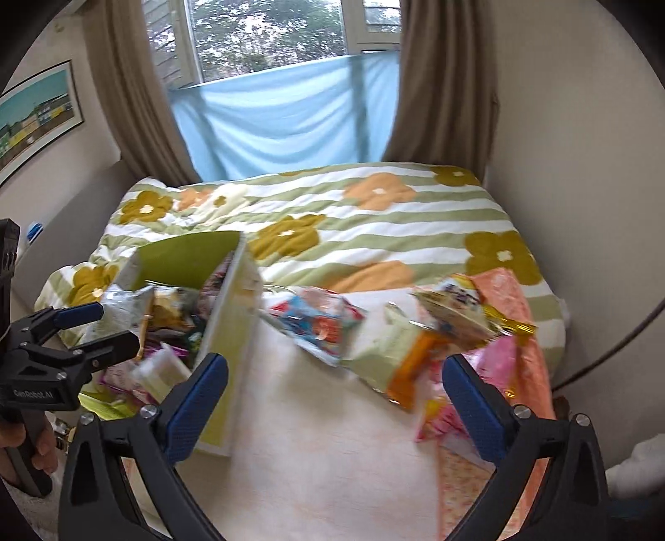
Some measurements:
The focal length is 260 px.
<question>The surface at (304, 66) — depth (m)? Round it. Just the number.</question>
<answer>0.96</answer>
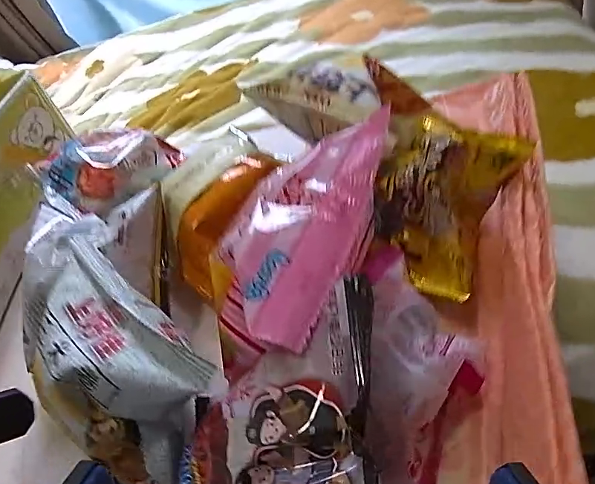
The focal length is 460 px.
<question>The surface at (326, 207) — depth (m)? Round it. Just the number.</question>
<answer>0.19</answer>
